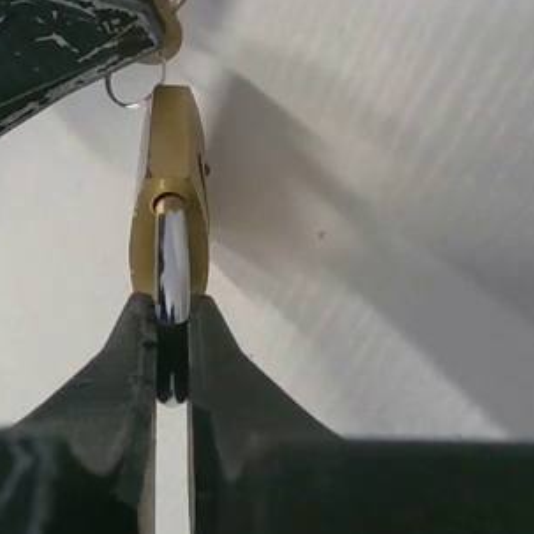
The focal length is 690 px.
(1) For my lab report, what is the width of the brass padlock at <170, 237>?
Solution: Approximately 14 mm
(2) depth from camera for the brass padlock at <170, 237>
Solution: Approximately 135 mm
